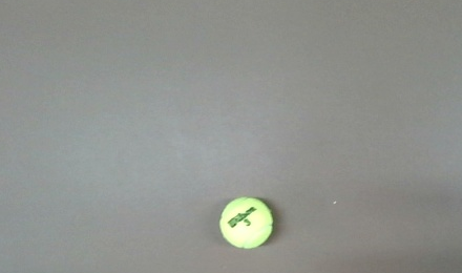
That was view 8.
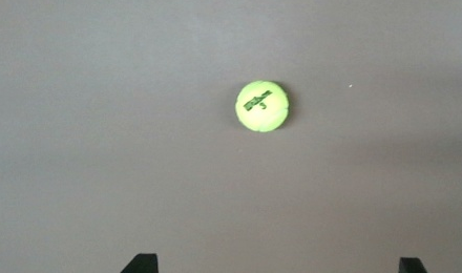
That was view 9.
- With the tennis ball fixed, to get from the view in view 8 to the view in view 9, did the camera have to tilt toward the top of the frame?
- No.
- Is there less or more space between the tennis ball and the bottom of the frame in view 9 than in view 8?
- More.
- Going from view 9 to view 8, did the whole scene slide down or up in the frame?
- Down.
